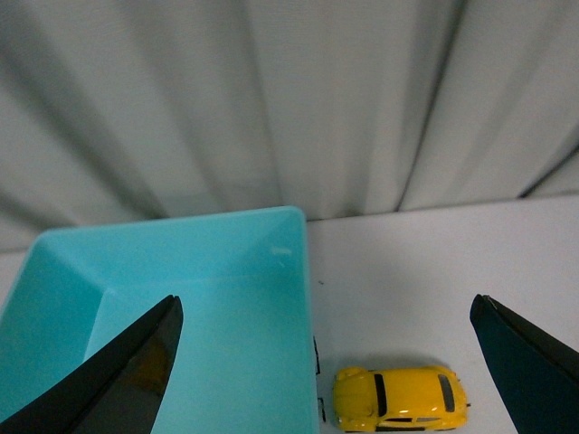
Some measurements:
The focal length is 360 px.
Centering the tool tip on the turquoise bin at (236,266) calls for a sideways translation of 6cm to the left.
The approach depth from the fingertips to the turquoise bin is about 21cm.
